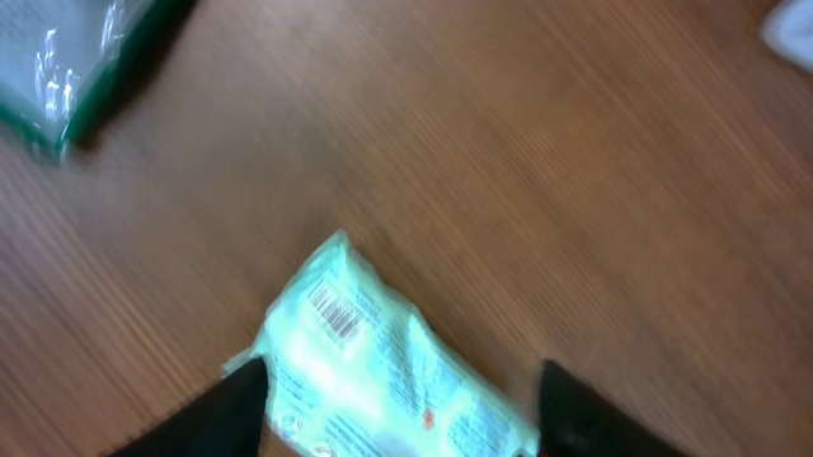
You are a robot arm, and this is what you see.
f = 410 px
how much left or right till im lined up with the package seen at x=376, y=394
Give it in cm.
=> 1.1 centimetres to the left
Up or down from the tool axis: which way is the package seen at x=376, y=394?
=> down
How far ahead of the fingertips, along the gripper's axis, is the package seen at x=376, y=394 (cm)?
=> 5.2 centimetres
